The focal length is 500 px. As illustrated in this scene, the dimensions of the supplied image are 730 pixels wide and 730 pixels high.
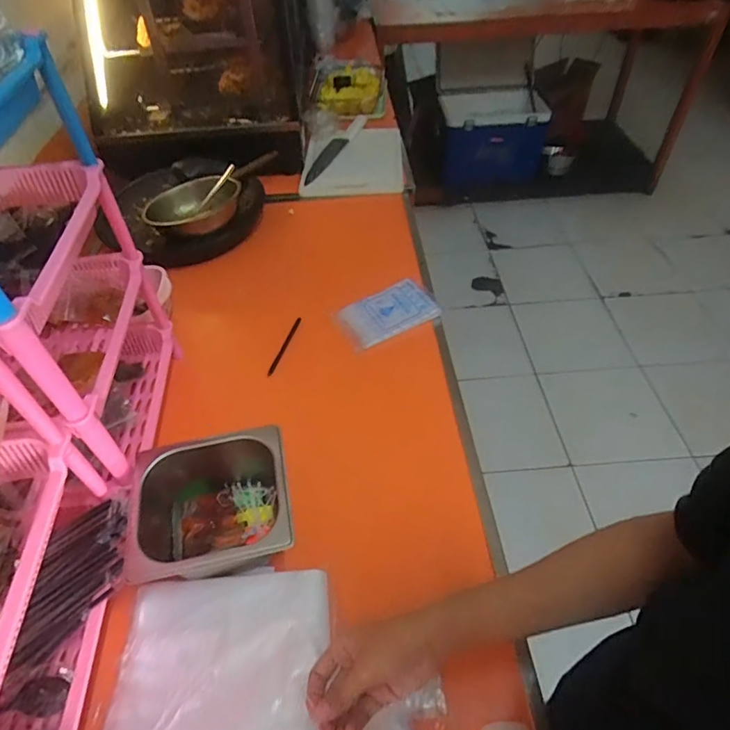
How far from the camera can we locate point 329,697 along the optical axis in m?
0.410

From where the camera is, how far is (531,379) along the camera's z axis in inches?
75.55

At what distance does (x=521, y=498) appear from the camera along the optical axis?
1663mm

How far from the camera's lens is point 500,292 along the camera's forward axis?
2331mm

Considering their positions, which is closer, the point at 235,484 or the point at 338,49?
the point at 235,484

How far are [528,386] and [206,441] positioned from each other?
152.6 cm

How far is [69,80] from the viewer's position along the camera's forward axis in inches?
44.96

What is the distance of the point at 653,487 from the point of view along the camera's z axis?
1663 mm

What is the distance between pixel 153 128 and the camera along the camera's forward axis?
125.0cm

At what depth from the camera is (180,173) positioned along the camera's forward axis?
1172 millimetres

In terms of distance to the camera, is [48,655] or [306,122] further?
[306,122]

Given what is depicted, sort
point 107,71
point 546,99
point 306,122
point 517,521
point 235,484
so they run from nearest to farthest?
point 235,484 < point 107,71 < point 306,122 < point 517,521 < point 546,99

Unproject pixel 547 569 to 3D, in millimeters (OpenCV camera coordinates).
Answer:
(154, 172, 424)

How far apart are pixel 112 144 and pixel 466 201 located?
6.350 ft

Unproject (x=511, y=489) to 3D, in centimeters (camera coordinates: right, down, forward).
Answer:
(48.9, 41.5, 168.0)

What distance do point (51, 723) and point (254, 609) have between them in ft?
0.697

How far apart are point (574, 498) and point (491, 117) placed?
1881 mm

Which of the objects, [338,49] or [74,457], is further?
[338,49]

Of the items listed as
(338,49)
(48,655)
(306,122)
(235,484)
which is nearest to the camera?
(48,655)

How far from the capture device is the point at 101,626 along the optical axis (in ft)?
1.709

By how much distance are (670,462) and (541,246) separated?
1.297 metres

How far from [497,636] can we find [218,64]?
1367 millimetres

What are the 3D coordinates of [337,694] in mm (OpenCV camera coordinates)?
(-22, 268, 410)
